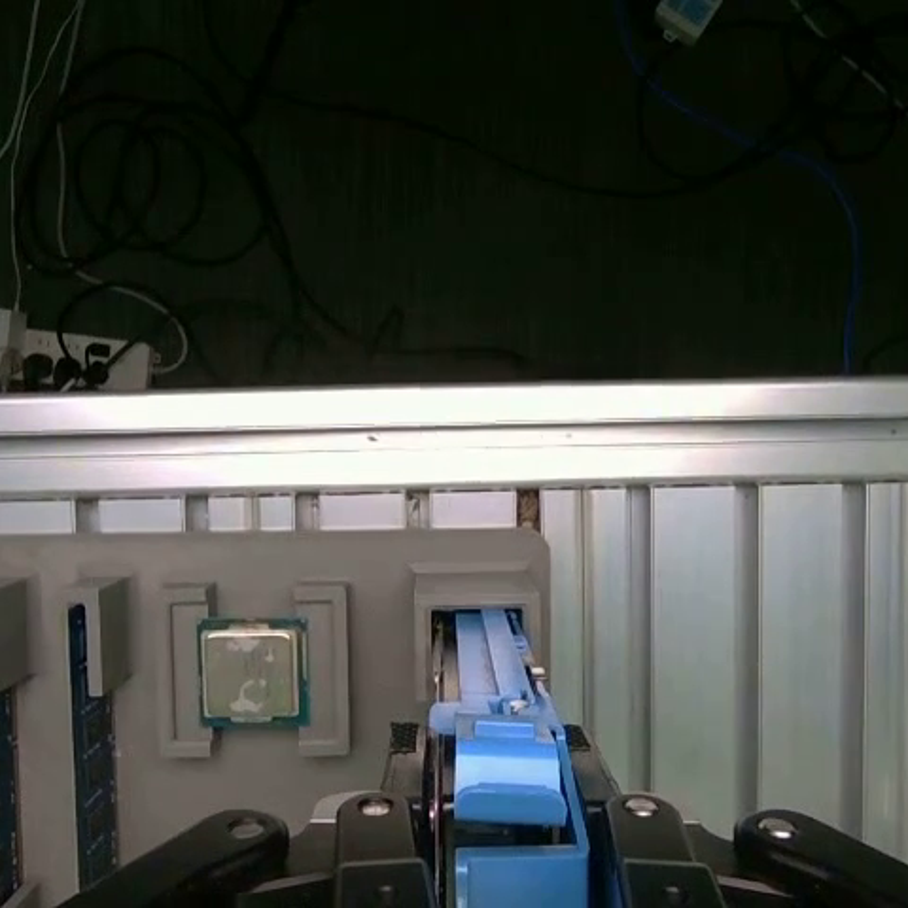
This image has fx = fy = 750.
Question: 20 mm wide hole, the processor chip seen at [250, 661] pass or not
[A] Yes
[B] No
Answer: B

